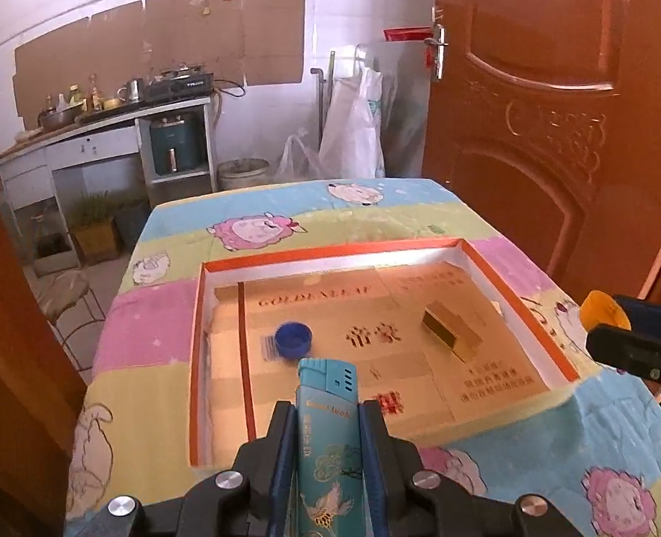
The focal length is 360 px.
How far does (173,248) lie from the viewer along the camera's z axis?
451 millimetres

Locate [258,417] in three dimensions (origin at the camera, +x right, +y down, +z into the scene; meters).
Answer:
(-0.053, 0.107, 0.238)

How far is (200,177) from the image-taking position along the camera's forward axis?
1672mm

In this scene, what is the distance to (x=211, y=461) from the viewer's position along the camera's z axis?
204 mm

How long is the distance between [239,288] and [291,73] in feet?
6.308

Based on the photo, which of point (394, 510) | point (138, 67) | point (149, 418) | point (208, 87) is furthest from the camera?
point (138, 67)

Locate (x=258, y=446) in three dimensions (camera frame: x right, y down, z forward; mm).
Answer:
(-20, 49, 89)

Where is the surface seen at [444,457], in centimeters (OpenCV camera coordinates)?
(8.0, 12.8, 21.1)

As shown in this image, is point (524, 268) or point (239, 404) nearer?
point (239, 404)

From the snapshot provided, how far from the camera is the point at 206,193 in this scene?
1720mm

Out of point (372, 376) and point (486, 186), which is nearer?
point (372, 376)

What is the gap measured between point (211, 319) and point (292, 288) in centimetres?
9.0

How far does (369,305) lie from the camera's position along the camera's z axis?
34.3cm

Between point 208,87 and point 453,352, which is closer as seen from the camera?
point 453,352

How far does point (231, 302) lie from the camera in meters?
0.347

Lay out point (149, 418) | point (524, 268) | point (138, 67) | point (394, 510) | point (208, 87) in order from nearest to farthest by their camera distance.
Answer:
point (394, 510) → point (149, 418) → point (524, 268) → point (208, 87) → point (138, 67)

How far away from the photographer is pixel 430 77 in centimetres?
99.7

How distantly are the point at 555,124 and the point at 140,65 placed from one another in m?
2.024

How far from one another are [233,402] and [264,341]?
0.065 m

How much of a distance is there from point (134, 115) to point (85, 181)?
637 millimetres

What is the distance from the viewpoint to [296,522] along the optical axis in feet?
0.292

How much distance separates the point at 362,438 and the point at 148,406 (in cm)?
21.2

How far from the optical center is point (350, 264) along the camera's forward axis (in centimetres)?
39.5
